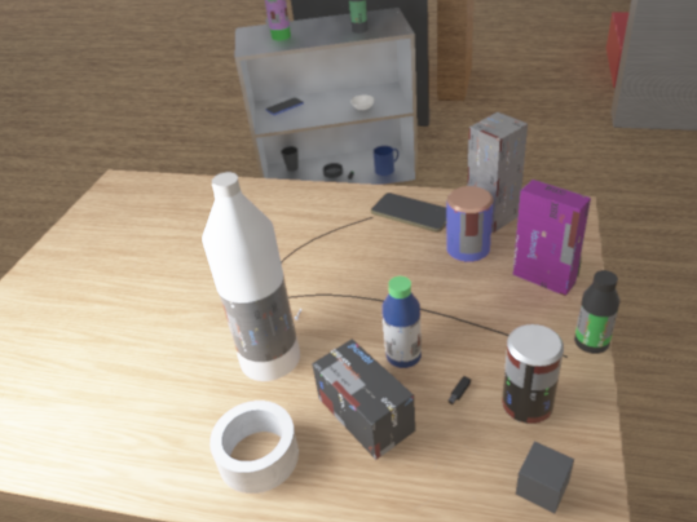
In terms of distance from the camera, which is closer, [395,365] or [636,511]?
[395,365]

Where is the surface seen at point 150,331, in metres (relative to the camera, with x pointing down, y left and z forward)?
(0.111, 0.312, 1.004)

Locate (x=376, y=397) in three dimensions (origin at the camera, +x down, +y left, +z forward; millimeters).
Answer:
(166, -35, 769)

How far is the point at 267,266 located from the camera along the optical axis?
30.96 inches

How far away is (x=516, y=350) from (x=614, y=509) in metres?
0.206

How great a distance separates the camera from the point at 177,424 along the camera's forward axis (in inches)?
33.88

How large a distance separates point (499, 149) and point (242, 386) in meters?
0.542

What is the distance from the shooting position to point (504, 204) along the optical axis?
109.3 cm

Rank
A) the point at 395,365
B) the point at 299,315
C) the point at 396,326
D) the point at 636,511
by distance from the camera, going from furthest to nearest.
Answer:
the point at 636,511 → the point at 299,315 → the point at 395,365 → the point at 396,326

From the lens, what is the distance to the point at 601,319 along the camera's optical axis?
33.03 inches

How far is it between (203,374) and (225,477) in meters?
0.194

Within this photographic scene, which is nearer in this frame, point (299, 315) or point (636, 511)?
point (299, 315)

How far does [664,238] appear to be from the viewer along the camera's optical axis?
90.16 inches

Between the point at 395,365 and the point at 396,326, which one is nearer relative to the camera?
the point at 396,326

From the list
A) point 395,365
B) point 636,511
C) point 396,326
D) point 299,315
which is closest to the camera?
point 396,326

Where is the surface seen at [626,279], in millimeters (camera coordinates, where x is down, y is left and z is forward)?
(64, -956, 2143)

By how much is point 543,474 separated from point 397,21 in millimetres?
2092

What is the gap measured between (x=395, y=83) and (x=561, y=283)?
1960mm

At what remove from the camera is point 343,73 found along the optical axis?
2697 millimetres

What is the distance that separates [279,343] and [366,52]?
80.73 inches

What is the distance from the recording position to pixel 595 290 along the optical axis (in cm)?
82.9

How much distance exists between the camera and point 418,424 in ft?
2.698

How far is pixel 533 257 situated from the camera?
974 millimetres
